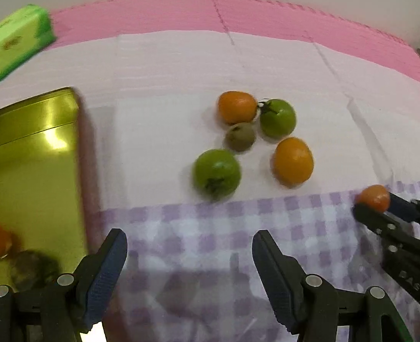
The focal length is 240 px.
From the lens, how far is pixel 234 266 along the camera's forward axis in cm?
16.1

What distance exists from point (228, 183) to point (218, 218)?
0.102 ft

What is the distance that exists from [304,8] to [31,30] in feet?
1.612

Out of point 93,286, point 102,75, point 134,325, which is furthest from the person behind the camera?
point 102,75

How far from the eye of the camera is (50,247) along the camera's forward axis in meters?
0.146

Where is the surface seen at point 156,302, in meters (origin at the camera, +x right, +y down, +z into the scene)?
(-0.036, 0.092, 0.143)

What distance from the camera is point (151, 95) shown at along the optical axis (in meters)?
0.224

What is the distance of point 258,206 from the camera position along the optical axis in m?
0.185

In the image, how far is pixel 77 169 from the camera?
129 mm

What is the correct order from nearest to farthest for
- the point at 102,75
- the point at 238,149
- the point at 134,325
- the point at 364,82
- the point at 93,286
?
the point at 93,286 < the point at 134,325 < the point at 238,149 < the point at 102,75 < the point at 364,82

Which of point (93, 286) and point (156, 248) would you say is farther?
point (156, 248)

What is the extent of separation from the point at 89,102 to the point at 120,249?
0.173 m

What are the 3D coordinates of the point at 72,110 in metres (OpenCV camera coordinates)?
(-0.119, -0.053, 0.177)

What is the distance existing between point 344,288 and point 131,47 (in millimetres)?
348

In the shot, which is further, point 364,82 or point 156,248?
point 364,82

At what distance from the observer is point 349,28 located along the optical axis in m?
0.378

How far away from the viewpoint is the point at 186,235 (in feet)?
0.550

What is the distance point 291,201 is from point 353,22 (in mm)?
515

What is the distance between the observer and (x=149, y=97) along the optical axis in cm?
22.2

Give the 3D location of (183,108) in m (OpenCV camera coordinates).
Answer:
(-0.025, -0.059, 0.220)

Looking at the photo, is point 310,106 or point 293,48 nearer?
point 310,106

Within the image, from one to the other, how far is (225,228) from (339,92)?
23.7 cm

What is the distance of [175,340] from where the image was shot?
13.2cm
